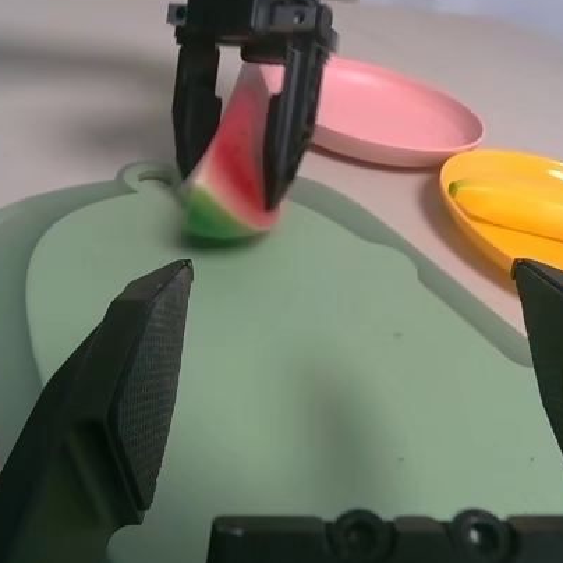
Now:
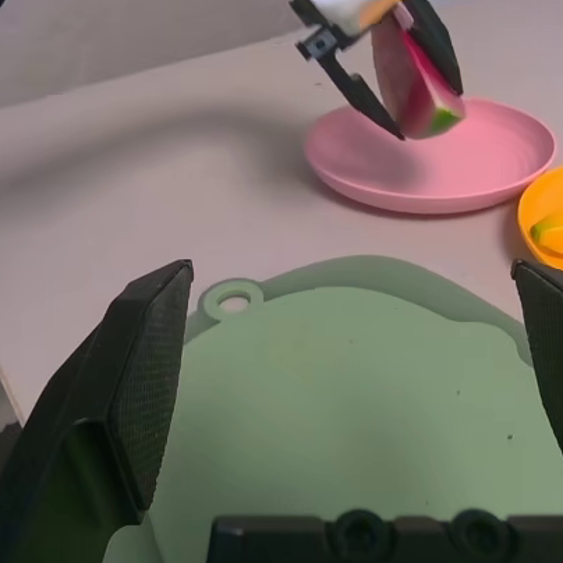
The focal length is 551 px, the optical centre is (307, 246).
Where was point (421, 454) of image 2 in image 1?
[314, 333]
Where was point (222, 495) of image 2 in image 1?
hidden
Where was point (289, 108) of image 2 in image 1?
hidden
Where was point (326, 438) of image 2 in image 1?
[226, 303]
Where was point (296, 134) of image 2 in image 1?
hidden
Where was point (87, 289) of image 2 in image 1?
out of view
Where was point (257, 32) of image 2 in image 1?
out of view
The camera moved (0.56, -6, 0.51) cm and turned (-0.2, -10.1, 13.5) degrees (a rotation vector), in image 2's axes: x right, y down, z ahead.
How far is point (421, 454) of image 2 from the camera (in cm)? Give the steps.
Match in image 1: (314, 333)
Lens distortion: small
Without the rotation = (314, 333) rotated by (0.2, 10.1, -13.5) degrees = (432, 317)
Shift in y = 317 - 454 = -137 px
Pixels from centre = 317 - 246 = 71 px
Depth = (focal length · move down - pixels from centre · move ahead) / shift = (551 · (-6) - 71 · 0.51) / (-137) = (-3306 - 36.21) / (-137) = -3342.21 / (-137) = 24.4 cm
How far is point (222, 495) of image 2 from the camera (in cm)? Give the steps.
Match in image 1: hidden, so can't triangulate
Estimated depth ≈ 23.5 cm
